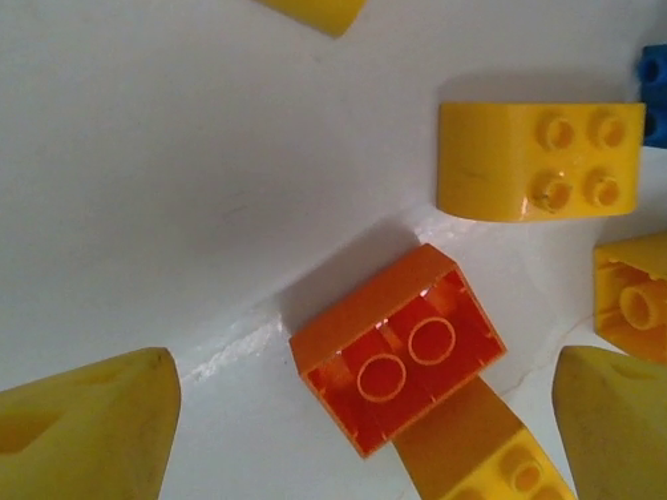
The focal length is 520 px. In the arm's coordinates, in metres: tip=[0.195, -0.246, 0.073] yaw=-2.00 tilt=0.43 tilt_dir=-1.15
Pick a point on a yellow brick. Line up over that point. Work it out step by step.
Yellow brick: at (482, 467)
Going straight down, the gripper lands at: (307, 281)
Gap right in the image ≈ 0.034 m
Gap up in the image ≈ -0.039 m
Image right, in the arm's axes = (cos(yaw), sin(yaw)) = (cos(-2.00), sin(-2.00)) = (-0.416, -0.909)
Image up, in the arm's axes = (-sin(yaw), cos(yaw)) = (0.909, -0.416)
Move = gap right × image right + gap up × image up = 0.034 × (-0.416, -0.909) + (-0.039) × (0.909, -0.416) = (-0.050, -0.015) m
Goal = tip + move = (0.195, -0.246) + (-0.050, -0.015) = (0.145, -0.261) m
Length of the move = √((-0.050)² + (-0.015)²) = 0.052 m
Lined up already (within 0.02 m)? 0.052 ≥ 0.02, so no
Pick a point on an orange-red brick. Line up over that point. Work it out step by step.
Orange-red brick: at (396, 365)
Going straight down, the gripper lands at: (307, 281)
Gap right in the image ≈ 0.018 m
Gap up in the image ≈ -0.018 m
Image right, in the arm's axes = (cos(yaw), sin(yaw)) = (cos(-2.00), sin(-2.00)) = (-0.416, -0.909)
Image up, in the arm's axes = (-sin(yaw), cos(yaw)) = (0.909, -0.416)
Move = gap right × image right + gap up × image up = 0.018 × (-0.416, -0.909) + (-0.018) × (0.909, -0.416) = (-0.024, -0.009) m
Goal = tip + move = (0.195, -0.246) + (-0.024, -0.009) = (0.171, -0.255) m
Length of the move = √((-0.024)² + (-0.009)²) = 0.026 m
Lined up already (within 0.02 m)? 0.026 ≥ 0.02, so no
